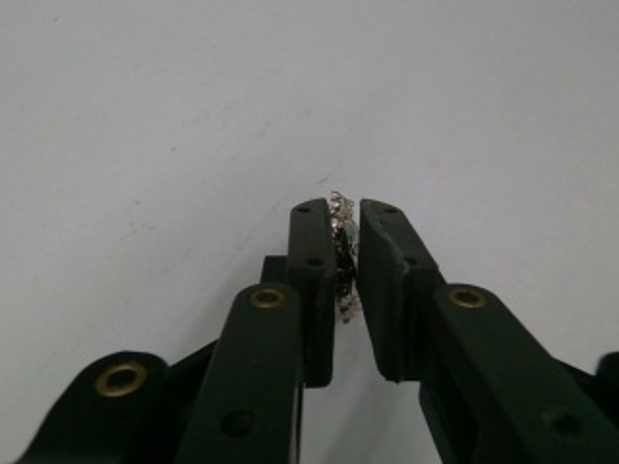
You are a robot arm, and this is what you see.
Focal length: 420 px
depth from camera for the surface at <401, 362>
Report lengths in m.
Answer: 0.082 m
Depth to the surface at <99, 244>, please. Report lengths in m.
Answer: 0.136 m
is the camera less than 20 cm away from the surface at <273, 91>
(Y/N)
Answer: Y
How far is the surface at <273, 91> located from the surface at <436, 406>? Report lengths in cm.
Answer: 14.0 cm
